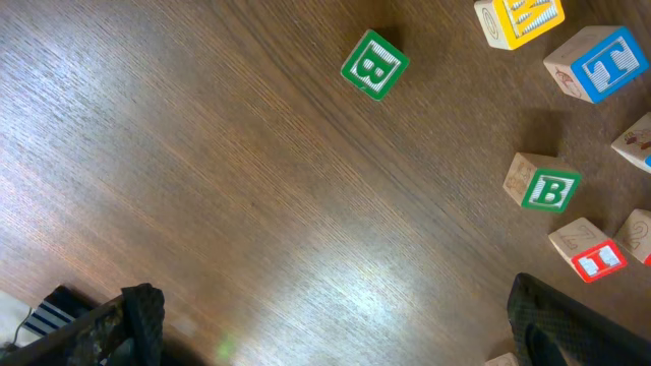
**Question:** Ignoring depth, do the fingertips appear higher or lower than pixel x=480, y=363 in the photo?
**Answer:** higher

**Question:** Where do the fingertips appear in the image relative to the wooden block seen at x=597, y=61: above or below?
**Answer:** below

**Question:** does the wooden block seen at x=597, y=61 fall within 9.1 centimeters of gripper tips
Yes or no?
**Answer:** no

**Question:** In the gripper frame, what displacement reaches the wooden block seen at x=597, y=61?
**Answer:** 15.1 centimeters right / 5.3 centimeters up / 12.2 centimeters forward

